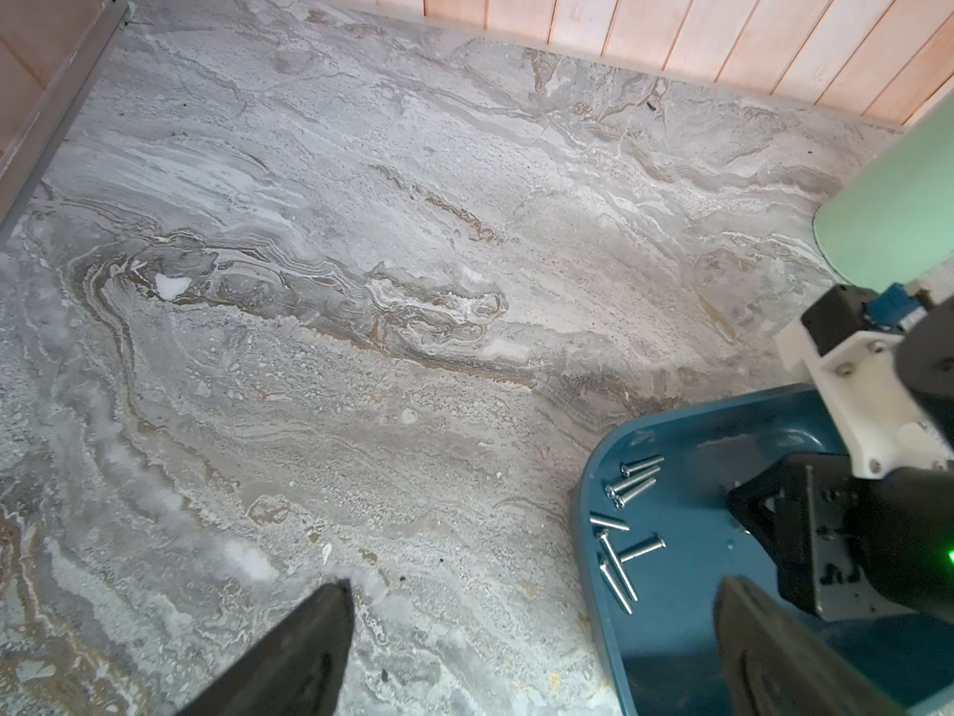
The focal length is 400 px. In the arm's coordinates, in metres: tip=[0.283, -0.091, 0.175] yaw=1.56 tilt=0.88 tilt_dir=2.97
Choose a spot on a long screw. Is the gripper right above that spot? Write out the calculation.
Long screw: at (629, 588)
Going straight down, the gripper lands at: (484, 563)
Gap right in the image: about 0.090 m
Gap up in the image: about -0.014 m
Image right, in the arm's axes = (cos(yaw), sin(yaw)) = (cos(1.56), sin(1.56)) = (0.011, 1.000)
Image up, in the arm's axes = (-sin(yaw), cos(yaw)) = (-1.000, 0.011)
Move = gap right * image right + gap up * image up = 0.090 * (0.011, 1.000) + (-0.014) * (-1.000, 0.011) = (0.015, 0.090) m
Goal = tip + move = (0.283, -0.091) + (0.015, 0.090) = (0.298, -0.001) m
Distance to move = sqrt(0.015^2 + 0.090^2) = 0.091 m
Lined up (within 0.02 m)? 0.091 >= 0.02, so no
